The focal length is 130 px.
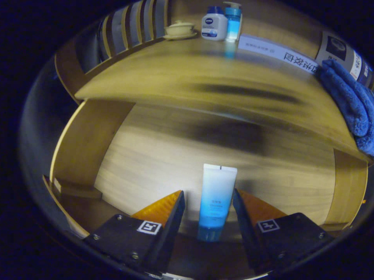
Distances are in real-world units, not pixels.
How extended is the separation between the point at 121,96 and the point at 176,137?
0.127m

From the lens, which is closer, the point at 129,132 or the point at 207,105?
the point at 207,105

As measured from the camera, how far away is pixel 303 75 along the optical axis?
0.341 feet

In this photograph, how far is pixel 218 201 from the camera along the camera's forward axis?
11.3 cm

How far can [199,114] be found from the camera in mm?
231

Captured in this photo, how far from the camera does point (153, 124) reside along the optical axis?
0.238m

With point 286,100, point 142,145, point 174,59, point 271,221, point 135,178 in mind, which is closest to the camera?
point 271,221

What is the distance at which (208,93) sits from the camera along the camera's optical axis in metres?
0.088

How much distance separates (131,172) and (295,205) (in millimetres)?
281

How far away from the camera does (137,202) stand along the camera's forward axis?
0.169 m

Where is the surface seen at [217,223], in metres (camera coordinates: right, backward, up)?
(0.028, -0.108, -0.104)

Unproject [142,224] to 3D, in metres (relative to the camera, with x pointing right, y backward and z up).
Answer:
(-0.035, -0.066, -0.065)

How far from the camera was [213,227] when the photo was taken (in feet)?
0.350

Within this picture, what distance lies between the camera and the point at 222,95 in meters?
0.085

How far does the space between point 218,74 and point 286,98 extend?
66 mm

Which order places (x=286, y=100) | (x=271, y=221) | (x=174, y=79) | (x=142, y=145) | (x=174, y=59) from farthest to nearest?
(x=142, y=145) → (x=174, y=59) → (x=174, y=79) → (x=286, y=100) → (x=271, y=221)

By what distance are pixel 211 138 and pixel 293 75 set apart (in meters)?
0.175

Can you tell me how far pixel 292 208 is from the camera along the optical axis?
118 mm

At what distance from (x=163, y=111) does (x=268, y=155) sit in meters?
0.214

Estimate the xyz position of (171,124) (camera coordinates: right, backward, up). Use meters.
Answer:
(-0.029, -0.231, 0.032)

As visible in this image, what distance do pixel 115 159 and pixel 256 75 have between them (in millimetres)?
264

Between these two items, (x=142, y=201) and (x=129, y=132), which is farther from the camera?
(x=129, y=132)

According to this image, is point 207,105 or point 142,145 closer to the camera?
point 207,105
